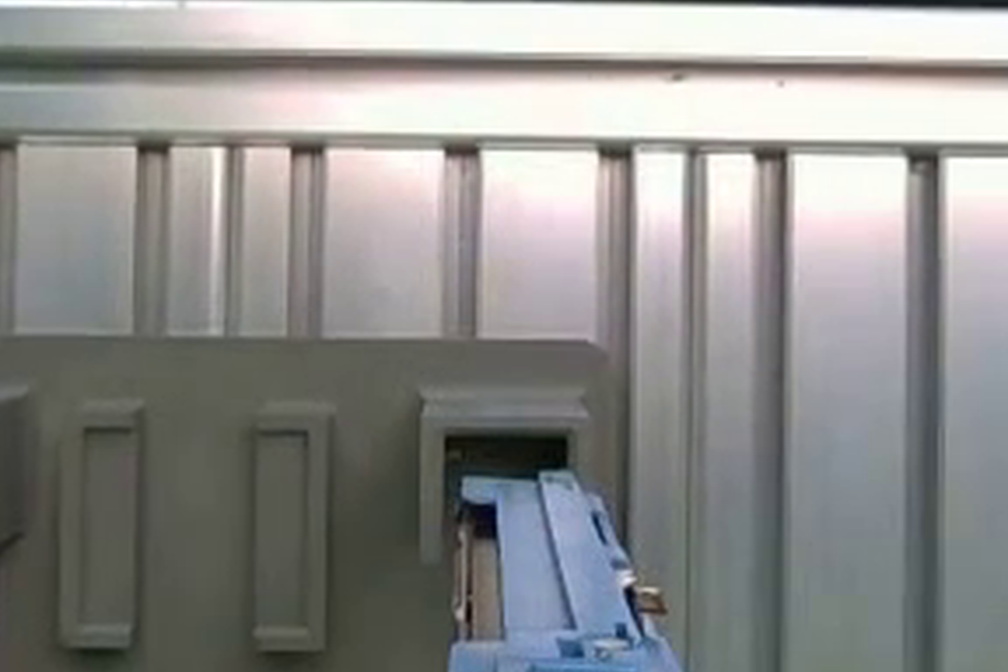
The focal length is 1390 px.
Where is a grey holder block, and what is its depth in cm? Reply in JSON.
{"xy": [292, 428], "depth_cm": 33.8}
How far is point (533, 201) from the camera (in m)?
0.36
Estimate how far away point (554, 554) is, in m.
0.20
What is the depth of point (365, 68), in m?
0.36
